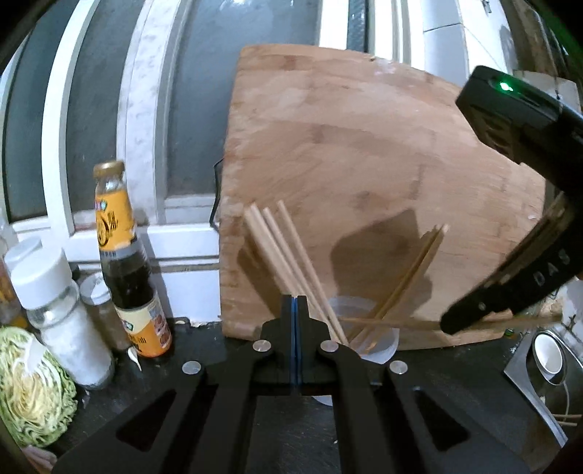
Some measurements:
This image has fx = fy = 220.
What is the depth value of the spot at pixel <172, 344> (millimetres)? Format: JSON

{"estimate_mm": 266}

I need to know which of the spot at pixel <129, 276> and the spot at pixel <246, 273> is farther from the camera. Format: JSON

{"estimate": "spot at pixel <246, 273>"}

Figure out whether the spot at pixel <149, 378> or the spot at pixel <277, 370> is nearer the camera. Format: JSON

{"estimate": "spot at pixel <277, 370>"}

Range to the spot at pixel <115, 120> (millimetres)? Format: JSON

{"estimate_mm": 185}

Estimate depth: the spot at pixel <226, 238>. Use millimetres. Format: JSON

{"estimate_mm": 255}

